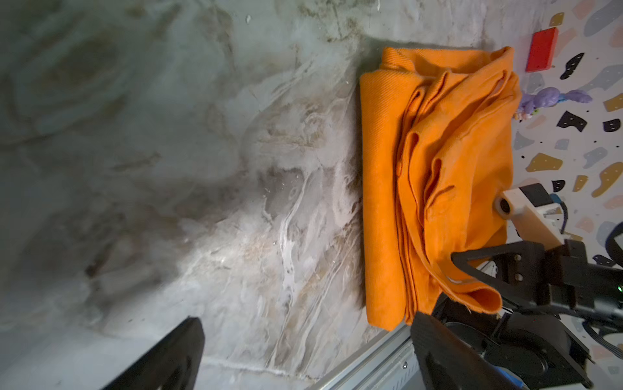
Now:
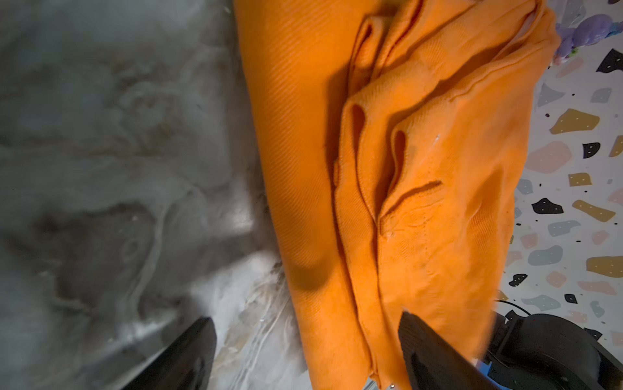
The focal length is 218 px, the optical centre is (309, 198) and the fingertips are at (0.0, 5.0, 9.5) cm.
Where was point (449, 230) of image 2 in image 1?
[458, 215]
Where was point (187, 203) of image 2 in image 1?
[317, 174]
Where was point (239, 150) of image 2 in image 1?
[341, 150]
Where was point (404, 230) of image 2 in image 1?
[436, 216]
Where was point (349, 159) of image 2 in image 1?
[406, 161]
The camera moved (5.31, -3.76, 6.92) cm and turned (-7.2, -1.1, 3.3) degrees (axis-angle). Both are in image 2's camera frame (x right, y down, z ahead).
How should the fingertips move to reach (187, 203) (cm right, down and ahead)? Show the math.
In image 1: (317, 174)
Lens distortion: small
Corrected for the turn = (317, 174) rotated by (7.2, 1.1, -3.3) degrees = (319, 145)
Parallax in x = 319 - 187 = 132 px
Pixels from centre = 319 - 309 = 10 px
Depth = (focal length × move right - pixels from centre × move ahead) / parallax = (218 × 5.31 - 10 × 6.92) / 132 = (1157.58 - 69.2) / 132 = 1088.38 / 132 = 8.2 cm
Right of the camera = (x - centre x) × depth / focal length = (187 - 309) × 8.2 / 218 = -4.6 cm
Down from the camera = (y - centre y) × depth / focal length = (203 - 198) × 8.2 / 218 = 0.2 cm
Offset = (right, down, depth) - fingertips = (-4.6, 0.2, 8.2) - (0.0, 5.0, 9.5) = (-4.6, -4.8, -1.3) cm
Between the fingers? no
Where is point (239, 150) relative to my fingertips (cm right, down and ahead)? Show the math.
In image 1: (341, 150)
Lens distortion: small
Corrected for the turn = (341, 150) rotated by (7.2, 1.1, -3.3) degrees = (343, 118)
Parallax in x = 343 - 239 = 104 px
Pixels from centre = 343 - 309 = 34 px
Depth = (focal length × move right - pixels from centre × move ahead) / parallax = (218 × 5.31 - 34 × 6.92) / 104 = (1157.58 - 235.28) / 104 = 922.3 / 104 = 8.9 cm
Right of the camera ≈ -2.8 cm
Down from the camera ≈ -1.8 cm
Offset = (right, down, depth) - fingertips = (-2.8, -1.8, 8.9) - (0.0, 5.0, 9.5) = (-2.8, -6.8, -0.6) cm
Between the fingers? no
